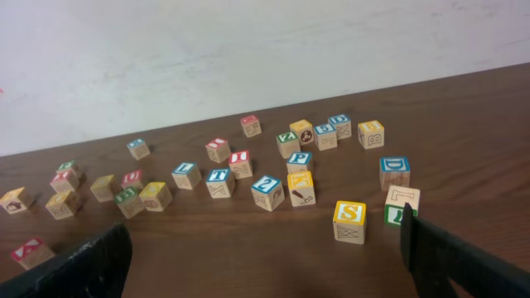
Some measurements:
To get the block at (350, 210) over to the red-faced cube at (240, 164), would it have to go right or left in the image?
left
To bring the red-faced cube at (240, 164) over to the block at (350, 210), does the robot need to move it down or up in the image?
down
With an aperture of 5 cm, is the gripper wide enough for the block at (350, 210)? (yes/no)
yes
